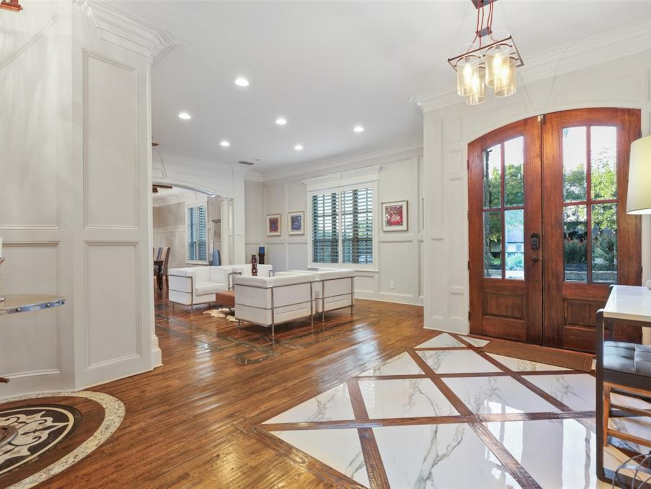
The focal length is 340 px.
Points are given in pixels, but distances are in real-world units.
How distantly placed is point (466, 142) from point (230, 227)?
5671mm

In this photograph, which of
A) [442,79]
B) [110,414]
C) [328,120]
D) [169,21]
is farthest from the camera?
[328,120]

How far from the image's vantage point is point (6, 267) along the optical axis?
2.53m

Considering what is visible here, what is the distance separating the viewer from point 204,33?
3.05m

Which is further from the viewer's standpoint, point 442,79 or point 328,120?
point 328,120

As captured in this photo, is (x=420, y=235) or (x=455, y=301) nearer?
(x=455, y=301)

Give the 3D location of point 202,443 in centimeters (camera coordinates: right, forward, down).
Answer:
(-70, 194, 114)

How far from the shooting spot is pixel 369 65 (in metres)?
3.58

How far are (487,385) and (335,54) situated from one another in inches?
131

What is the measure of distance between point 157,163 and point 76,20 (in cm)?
441

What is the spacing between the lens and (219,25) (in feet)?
9.65

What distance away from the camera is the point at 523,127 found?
365cm

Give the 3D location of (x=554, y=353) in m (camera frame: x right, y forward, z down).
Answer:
(2.29, 3.31, 1.09)

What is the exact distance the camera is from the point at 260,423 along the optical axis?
214 cm

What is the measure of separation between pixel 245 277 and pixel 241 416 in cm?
233

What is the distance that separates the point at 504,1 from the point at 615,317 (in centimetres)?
251

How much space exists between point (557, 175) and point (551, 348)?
180 cm

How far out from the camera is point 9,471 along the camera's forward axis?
1723 millimetres

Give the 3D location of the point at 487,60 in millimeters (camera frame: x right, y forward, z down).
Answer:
(1164, 2389, -1322)

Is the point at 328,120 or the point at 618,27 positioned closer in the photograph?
the point at 618,27

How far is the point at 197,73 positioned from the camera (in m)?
3.74

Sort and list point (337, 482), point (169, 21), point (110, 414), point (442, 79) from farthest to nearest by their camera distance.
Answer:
1. point (442, 79)
2. point (169, 21)
3. point (110, 414)
4. point (337, 482)

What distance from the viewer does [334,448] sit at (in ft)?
6.14
